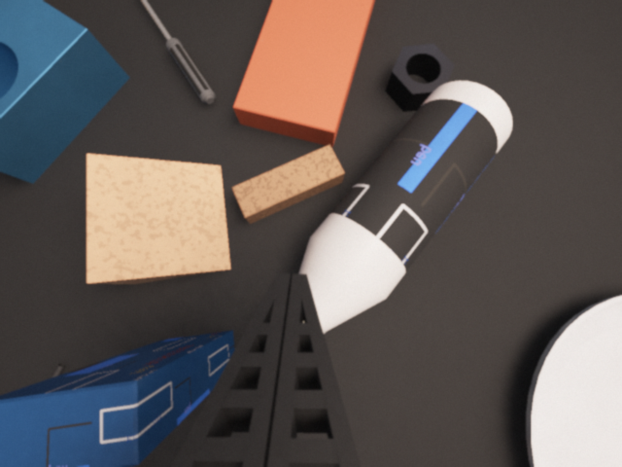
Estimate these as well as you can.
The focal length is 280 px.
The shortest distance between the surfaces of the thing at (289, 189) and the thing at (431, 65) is 6.7 cm.
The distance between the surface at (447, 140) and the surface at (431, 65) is 9.4 cm.
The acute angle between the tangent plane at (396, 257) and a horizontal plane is 34 deg.
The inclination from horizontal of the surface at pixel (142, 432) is 89 deg.
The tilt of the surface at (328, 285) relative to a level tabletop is 23 deg.
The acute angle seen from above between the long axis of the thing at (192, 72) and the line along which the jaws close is 57 deg.
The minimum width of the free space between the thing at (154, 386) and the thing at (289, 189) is 7.2 cm.
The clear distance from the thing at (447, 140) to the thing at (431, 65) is 0.9 cm.
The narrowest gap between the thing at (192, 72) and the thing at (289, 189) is 7.5 cm.
